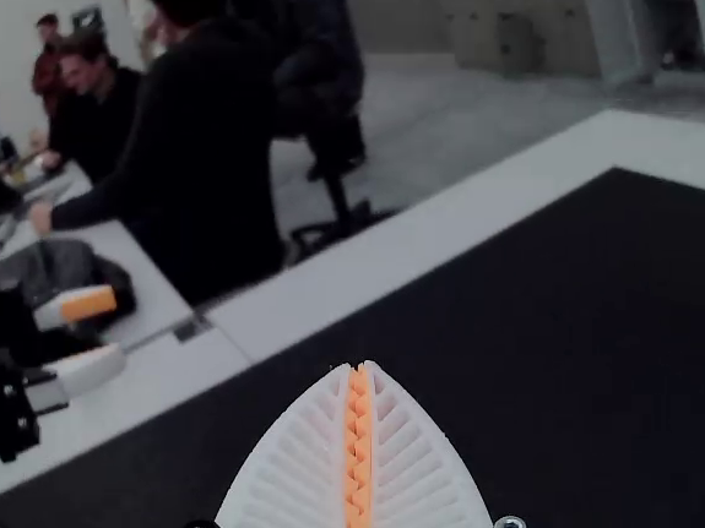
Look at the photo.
Checking: how far is the spot at (559, 201) from my camera right now?
Approximately 81.6 centimetres.

in the picture how much farther away the spot at (671, 17) is than the spot at (684, 169)
Approximately 280.5 centimetres.

Compare the depth of the spot at (147, 315) and the spot at (666, 268). Which is farther?
The spot at (147, 315).

